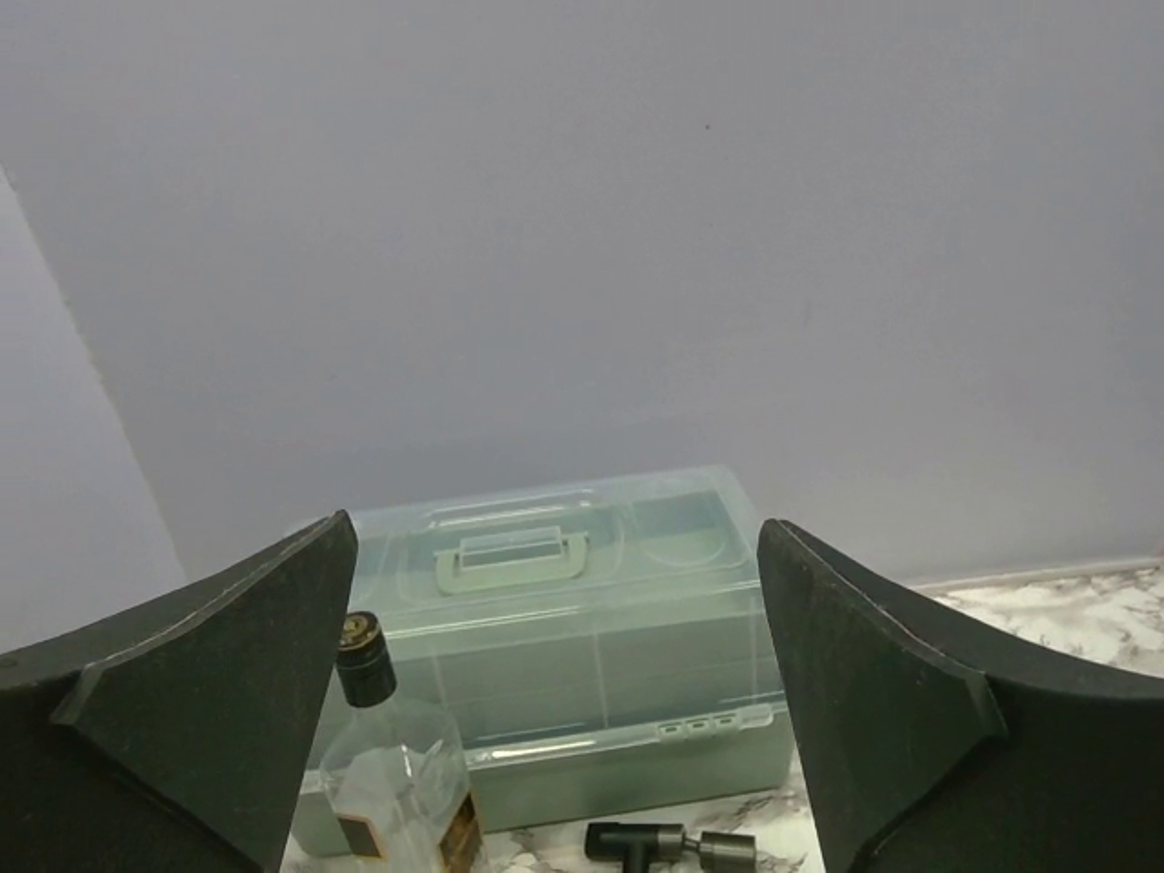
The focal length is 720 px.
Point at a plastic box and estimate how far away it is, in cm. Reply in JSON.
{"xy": [584, 622], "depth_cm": 48.6}
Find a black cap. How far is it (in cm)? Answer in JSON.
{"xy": [366, 672], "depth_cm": 38.3}
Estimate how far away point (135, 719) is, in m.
0.075
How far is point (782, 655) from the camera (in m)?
0.134
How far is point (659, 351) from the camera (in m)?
0.672
